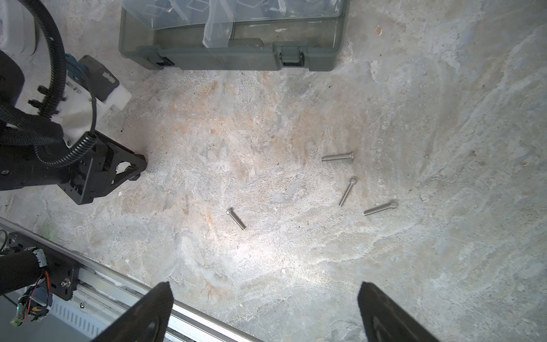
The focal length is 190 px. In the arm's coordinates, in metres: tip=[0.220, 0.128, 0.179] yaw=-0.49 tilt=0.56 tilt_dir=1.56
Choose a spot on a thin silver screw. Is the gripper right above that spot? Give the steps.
Thin silver screw: at (344, 156)
Going straight down, the gripper lands at: (297, 226)
Error right in the picture ≈ 0.059 m
Error up in the picture ≈ 0.085 m
Picture right, in the arm's axes = (cos(yaw), sin(yaw)) = (cos(-0.49), sin(-0.49)) = (0.882, -0.471)
Picture up, in the arm's axes = (-sin(yaw), cos(yaw)) = (0.471, 0.882)
Move = error right × picture right + error up × picture up = 0.059 × (0.882, -0.471) + 0.085 × (0.471, 0.882) = (0.092, 0.047) m
New position = tip + move = (0.220, 0.128) + (0.092, 0.047) = (0.312, 0.175) m
Distance to move = √(0.092² + 0.047²) = 0.103 m
Lined up (within 0.02 m)? 0.103 ≥ 0.02, so no
